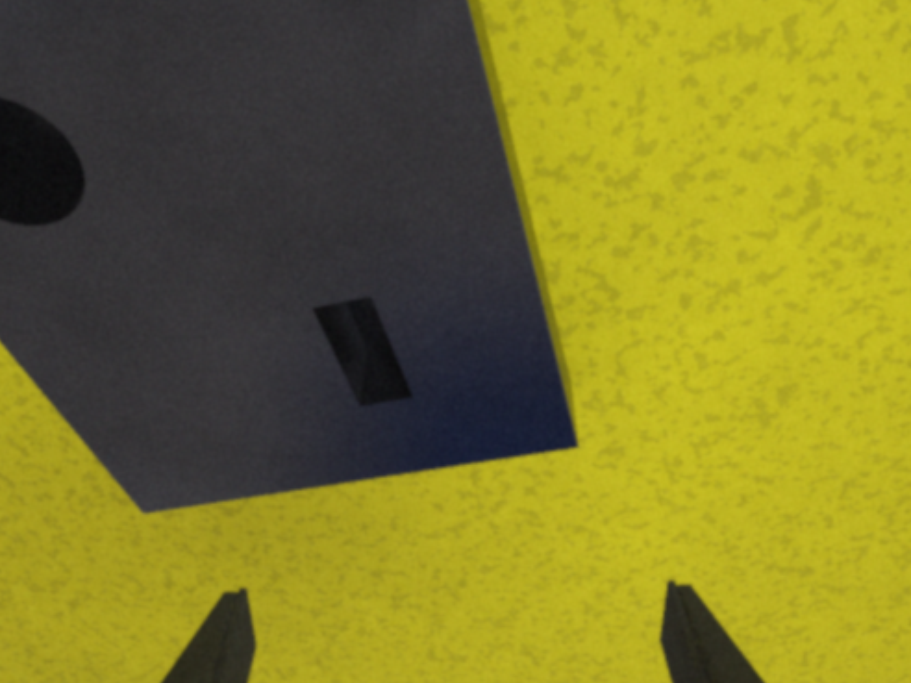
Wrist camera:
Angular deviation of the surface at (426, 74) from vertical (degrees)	90
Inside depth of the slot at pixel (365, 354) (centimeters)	2.6
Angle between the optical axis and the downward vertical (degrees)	43
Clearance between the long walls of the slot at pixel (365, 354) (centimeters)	1.8
